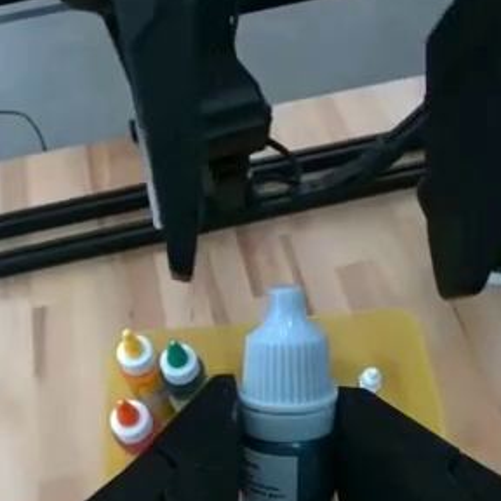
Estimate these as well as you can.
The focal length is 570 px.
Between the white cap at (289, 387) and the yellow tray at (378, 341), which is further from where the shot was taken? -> Looks like the yellow tray.
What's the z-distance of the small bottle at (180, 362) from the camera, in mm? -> About 411 mm.
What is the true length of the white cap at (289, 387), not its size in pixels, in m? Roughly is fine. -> About 0.02 m, I think.
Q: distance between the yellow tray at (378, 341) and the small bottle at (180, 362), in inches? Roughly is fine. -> Just about 8 in.
